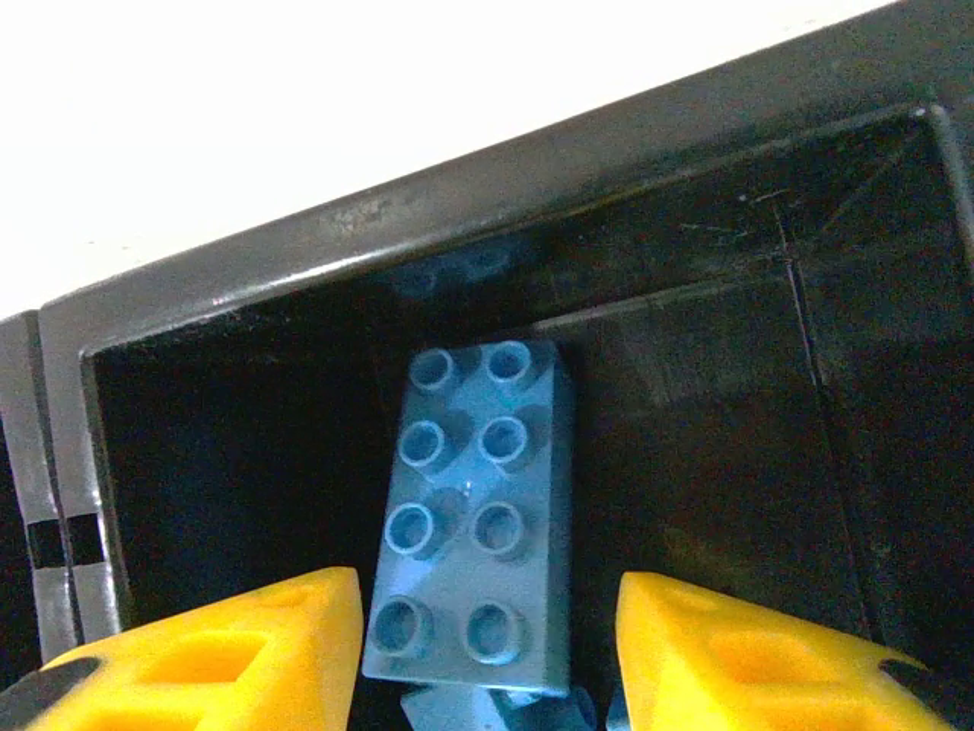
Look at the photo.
the blue lego at x=472, y=574 forward offset from the gripper tips along the approach axis: 1.0 cm
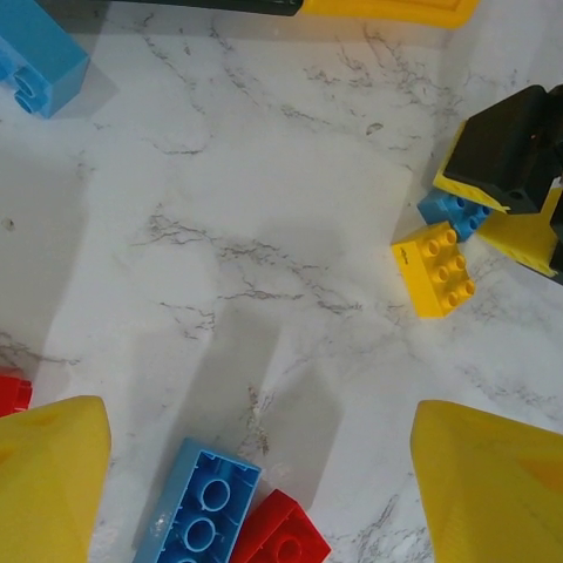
the small blue brick at x=441, y=205 forward offset from the gripper tips along the approach axis: 19.2 cm
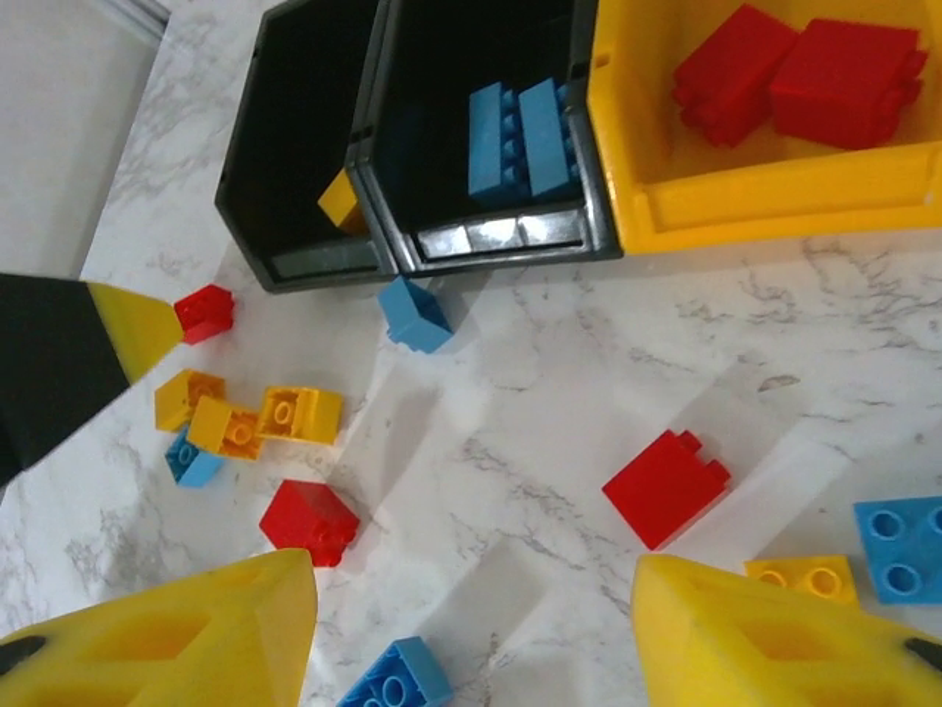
the yellow-orange bin at x=685, y=192 forward offset from the gripper tips along the approach axis: 16.1 cm
